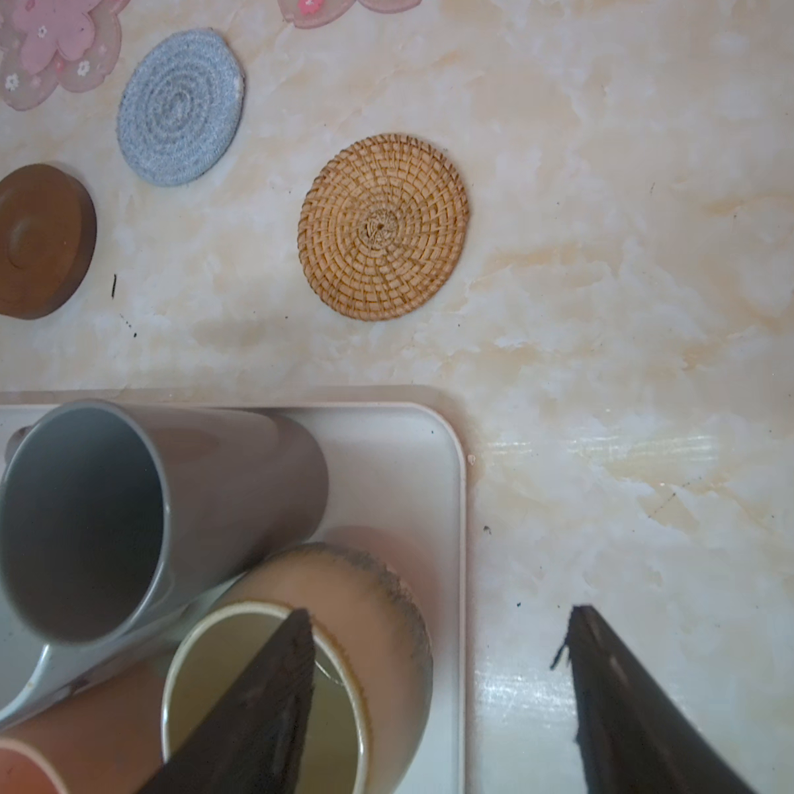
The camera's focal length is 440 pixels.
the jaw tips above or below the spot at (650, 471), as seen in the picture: below
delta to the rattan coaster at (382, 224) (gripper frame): 0.030 m to the left, then 0.045 m up, then 0.215 m forward
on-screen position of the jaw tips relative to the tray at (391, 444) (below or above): below
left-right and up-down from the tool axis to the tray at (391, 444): 0.024 m to the left, then 0.056 m down
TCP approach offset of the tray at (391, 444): 0.147 m
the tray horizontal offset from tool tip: 0.024 m to the left
